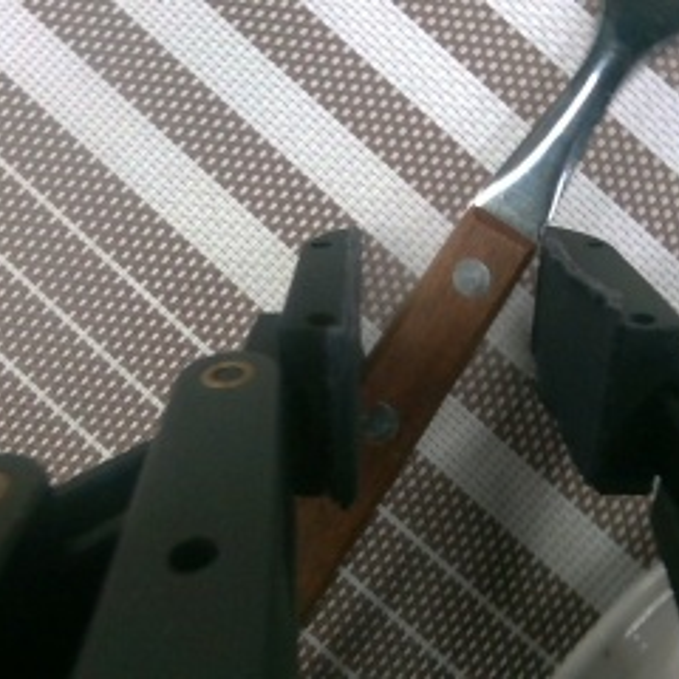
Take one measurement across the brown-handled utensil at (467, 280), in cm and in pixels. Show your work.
Physical span ≈ 1.3 cm
Edges: (434, 258), (502, 304)
Span in pixels = √((502 - 434)² + (304 - 258)²) = 82 px
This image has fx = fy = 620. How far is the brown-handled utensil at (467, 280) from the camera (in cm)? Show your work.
Depth = focal length × physical span / span in pixels = 620 × 1.3 / 82 = 9.8 cm
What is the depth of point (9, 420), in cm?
10.7
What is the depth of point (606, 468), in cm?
7.9
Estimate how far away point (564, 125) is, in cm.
11.0
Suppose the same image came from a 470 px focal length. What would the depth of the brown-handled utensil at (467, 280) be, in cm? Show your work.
Depth = focal length × physical span / span in pixels = 470 × 1.3 / 82 = 7.5 cm
